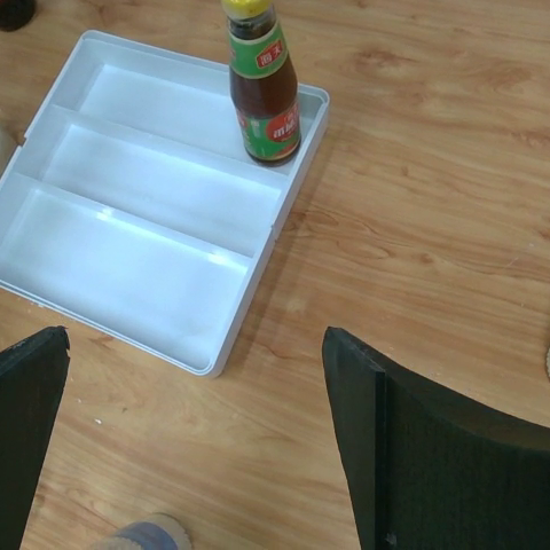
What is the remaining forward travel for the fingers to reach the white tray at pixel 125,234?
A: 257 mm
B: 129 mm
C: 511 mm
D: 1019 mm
A
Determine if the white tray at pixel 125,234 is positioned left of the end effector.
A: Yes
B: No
A
